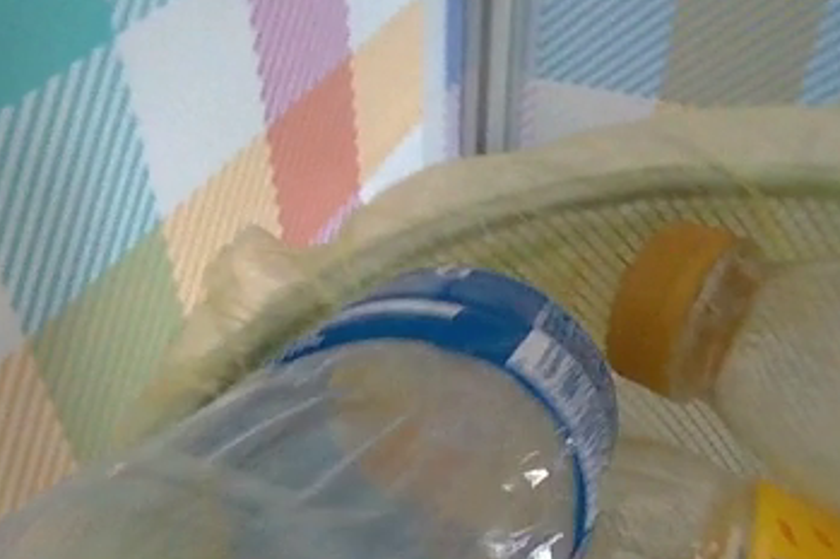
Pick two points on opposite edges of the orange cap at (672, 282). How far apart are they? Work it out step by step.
True size ≈ 4.0 cm
Edge pixels: (625, 377), (702, 224)
Size in the image = √((702 − 625)² + (377 − 224)²) = 171 px
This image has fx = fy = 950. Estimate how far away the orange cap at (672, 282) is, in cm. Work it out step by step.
Depth = focal length × true size ÷ size in the image = 950 × 4.0 ÷ 171 = 22.2 cm
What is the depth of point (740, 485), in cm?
20.4
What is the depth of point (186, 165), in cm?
42.9
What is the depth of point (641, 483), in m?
0.201
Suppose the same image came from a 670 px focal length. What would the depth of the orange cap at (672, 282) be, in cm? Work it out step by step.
Depth = focal length × true size ÷ size in the image = 670 × 4.0 ÷ 171 = 15.7 cm
